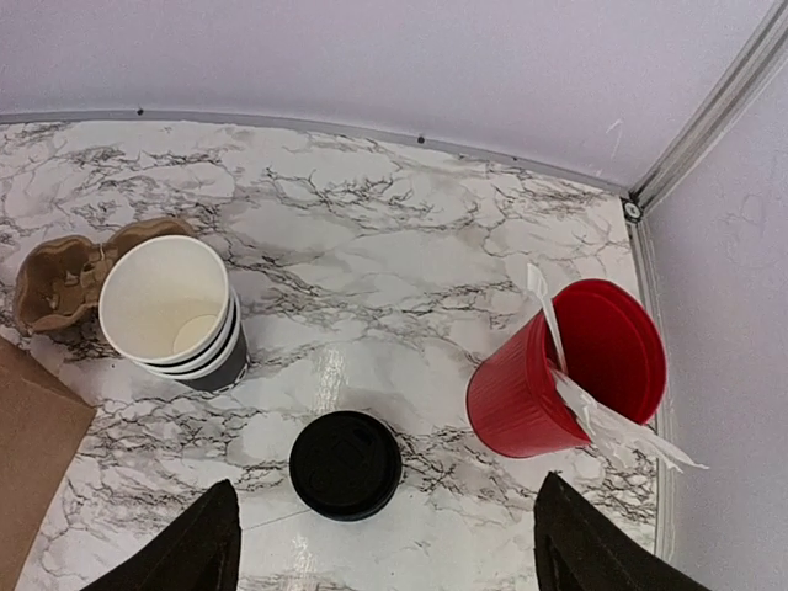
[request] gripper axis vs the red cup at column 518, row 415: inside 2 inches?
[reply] No
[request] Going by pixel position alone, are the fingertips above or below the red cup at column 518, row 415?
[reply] The fingertips appear below the red cup at column 518, row 415 in the image.
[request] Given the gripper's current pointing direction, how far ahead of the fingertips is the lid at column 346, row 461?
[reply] The fingertips would draw level with the lid at column 346, row 461 after a forward move of 6.2 inches.
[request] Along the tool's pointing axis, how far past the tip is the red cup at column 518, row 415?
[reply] The along-axis distance from the fingertips to the red cup at column 518, row 415 works out to 5.9 inches.
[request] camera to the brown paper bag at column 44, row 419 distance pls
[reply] The distance from the camera to the brown paper bag at column 44, row 419 is 10.0 inches.
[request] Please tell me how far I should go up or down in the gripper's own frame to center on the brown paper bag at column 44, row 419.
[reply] In the gripper frame, the vertical correction needed to align with the brown paper bag at column 44, row 419 is 4.6 inches down.
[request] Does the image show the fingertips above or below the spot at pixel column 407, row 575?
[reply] The fingertips appear above the spot at pixel column 407, row 575 in the image.
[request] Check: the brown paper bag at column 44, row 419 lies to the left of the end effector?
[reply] Yes
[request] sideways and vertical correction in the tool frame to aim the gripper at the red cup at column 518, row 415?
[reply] The sideways and vertical offset from the gripper's axis to the red cup at column 518, row 415 is 3.7 inches right and 4.3 inches down.
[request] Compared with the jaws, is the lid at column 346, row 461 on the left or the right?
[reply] For alignment with the lid at column 346, row 461, the direction of travel is left.
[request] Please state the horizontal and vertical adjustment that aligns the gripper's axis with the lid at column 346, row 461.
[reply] The sideways and vertical offset from the gripper's axis to the lid at column 346, row 461 is 1.1 inches left and 6.4 inches down.
